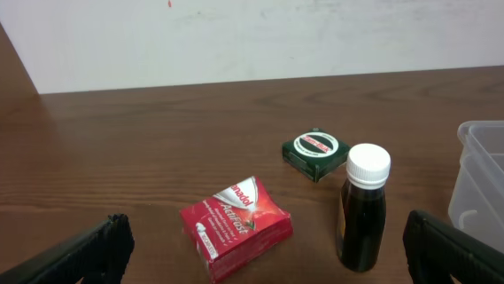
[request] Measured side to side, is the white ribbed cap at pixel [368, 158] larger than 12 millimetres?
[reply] Yes.
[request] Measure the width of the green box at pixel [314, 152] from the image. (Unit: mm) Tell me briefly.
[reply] Around 64 millimetres, I'd say.
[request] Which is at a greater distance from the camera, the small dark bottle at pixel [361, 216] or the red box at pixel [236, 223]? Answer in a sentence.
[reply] The red box is deeper.
